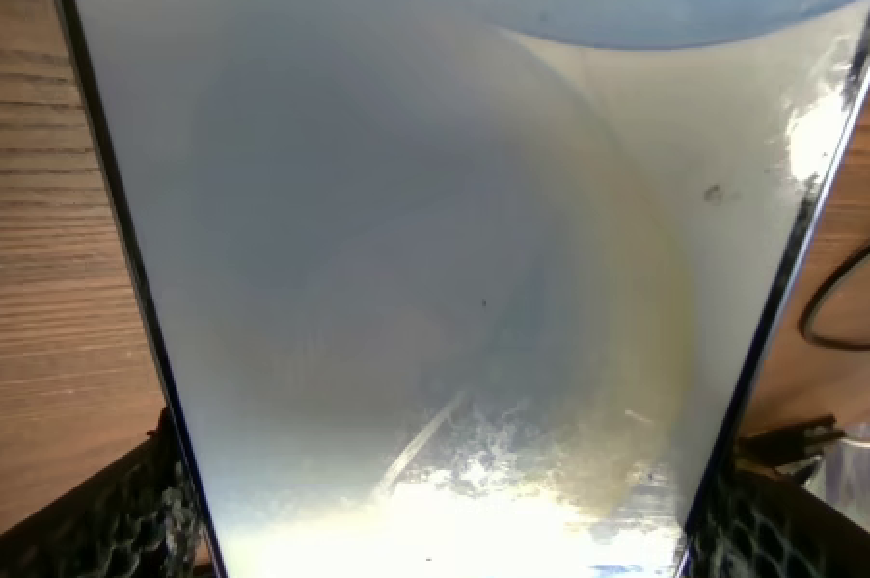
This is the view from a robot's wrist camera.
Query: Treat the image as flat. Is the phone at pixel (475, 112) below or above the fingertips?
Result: above
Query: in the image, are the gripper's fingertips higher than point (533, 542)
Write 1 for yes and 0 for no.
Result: 1
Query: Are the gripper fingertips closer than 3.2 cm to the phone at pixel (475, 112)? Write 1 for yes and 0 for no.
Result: 0
